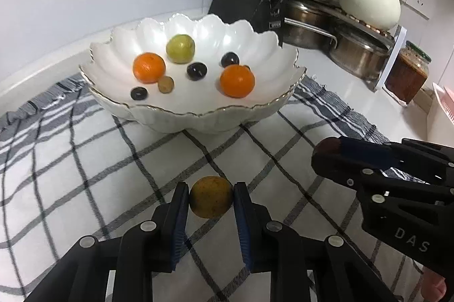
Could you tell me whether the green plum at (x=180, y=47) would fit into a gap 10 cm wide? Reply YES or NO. YES.
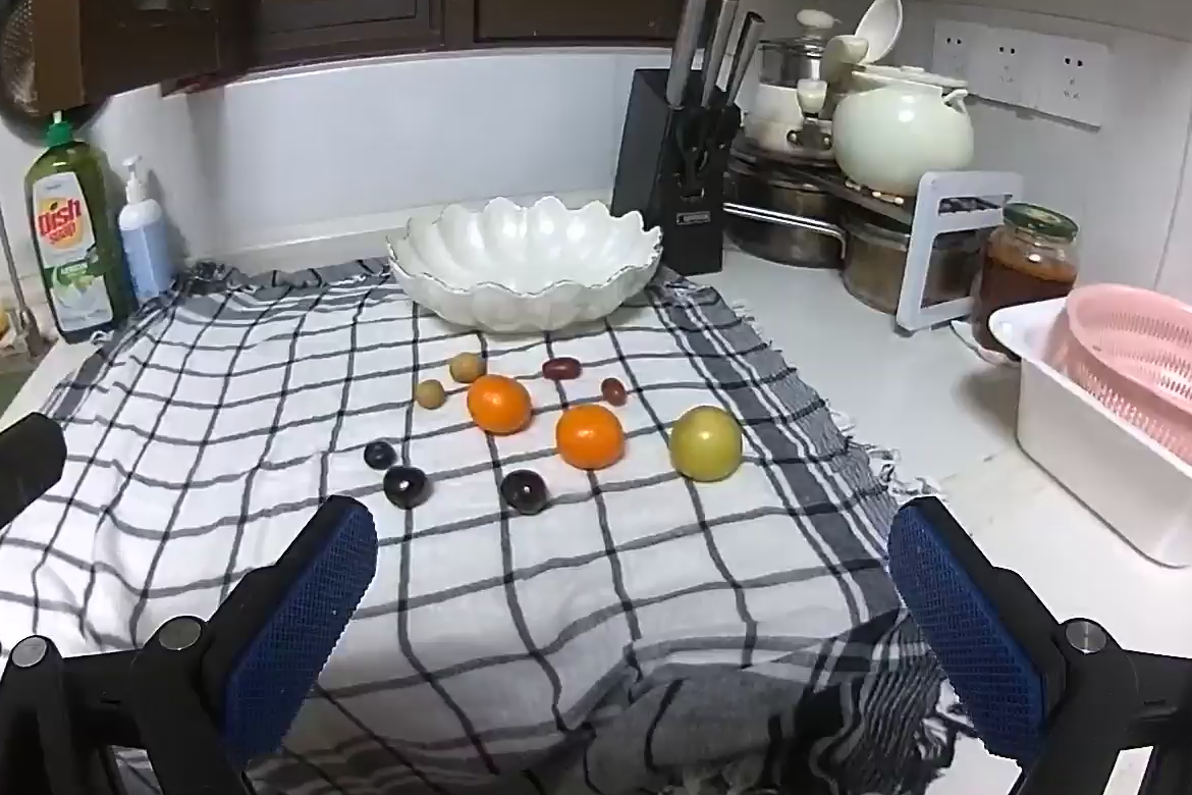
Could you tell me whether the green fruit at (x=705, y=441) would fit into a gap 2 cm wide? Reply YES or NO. NO.
